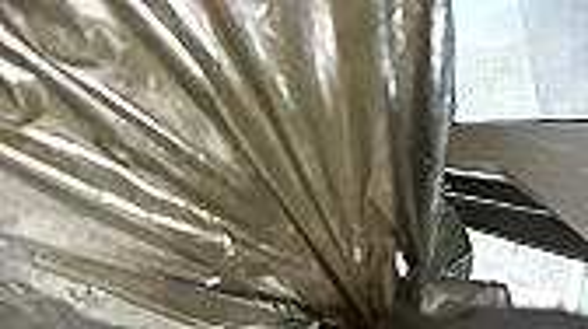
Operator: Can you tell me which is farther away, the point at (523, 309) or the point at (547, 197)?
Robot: The point at (547, 197).
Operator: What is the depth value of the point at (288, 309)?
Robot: 133 millimetres.
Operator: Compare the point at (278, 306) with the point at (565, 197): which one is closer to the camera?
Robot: The point at (278, 306).
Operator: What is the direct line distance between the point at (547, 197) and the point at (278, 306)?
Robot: 147 millimetres.
